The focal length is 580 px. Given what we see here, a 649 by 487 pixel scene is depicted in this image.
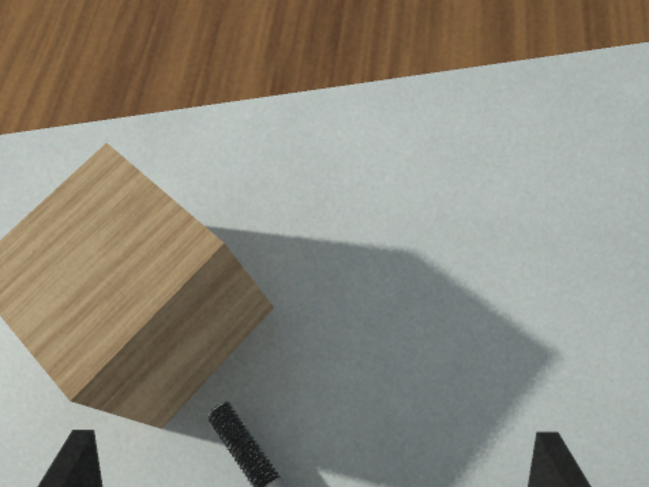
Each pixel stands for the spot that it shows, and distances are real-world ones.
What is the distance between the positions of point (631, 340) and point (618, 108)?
7.8 cm

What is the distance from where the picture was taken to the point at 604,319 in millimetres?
164

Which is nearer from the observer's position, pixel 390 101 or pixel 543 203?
pixel 543 203

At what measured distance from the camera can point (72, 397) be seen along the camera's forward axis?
128 millimetres

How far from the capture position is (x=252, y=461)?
154 millimetres

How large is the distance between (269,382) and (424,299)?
5.3 cm

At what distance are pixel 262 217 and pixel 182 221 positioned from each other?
5.6 centimetres

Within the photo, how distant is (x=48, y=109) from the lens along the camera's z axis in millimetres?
236

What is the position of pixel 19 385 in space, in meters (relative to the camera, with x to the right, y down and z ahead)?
(-0.098, 0.046, 0.185)

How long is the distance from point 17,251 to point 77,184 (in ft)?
0.07

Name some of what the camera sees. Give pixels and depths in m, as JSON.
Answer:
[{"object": "cube", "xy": [120, 292], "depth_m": 0.137}, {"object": "bolt", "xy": [250, 456], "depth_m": 0.155}]

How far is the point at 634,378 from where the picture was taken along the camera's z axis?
0.513ft

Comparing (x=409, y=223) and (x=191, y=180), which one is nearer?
(x=409, y=223)

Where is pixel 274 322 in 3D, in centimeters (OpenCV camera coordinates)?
(-1.6, 2.5, 18.0)

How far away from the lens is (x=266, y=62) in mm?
227

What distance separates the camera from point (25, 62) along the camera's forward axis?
0.25 metres

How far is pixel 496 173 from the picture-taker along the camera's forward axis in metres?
0.19
